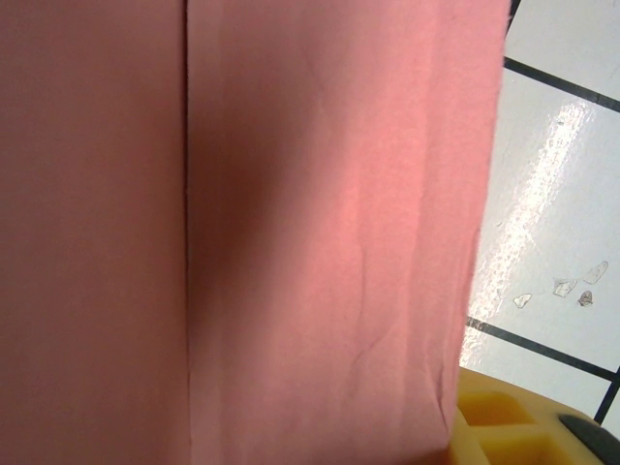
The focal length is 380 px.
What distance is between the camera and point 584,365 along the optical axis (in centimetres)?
15.7

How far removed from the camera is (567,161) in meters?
0.149

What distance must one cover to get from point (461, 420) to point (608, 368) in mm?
139

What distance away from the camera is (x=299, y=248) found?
5.1 cm

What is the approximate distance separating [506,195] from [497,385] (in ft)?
0.325

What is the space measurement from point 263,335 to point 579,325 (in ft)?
0.515

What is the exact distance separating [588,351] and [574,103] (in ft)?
0.328

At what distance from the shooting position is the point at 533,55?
0.146m

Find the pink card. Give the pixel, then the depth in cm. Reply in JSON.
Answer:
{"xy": [320, 243], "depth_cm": 5.1}

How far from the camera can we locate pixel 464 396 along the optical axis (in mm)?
70

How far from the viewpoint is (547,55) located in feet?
0.478

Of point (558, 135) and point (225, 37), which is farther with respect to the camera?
point (558, 135)

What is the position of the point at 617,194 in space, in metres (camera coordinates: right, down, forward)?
(0.122, -0.016, 0.150)

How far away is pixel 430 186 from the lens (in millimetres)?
53

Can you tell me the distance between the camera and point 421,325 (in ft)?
0.180

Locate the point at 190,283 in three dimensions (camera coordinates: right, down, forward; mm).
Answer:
(-16, 7, 51)

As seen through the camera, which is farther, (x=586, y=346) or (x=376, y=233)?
(x=586, y=346)
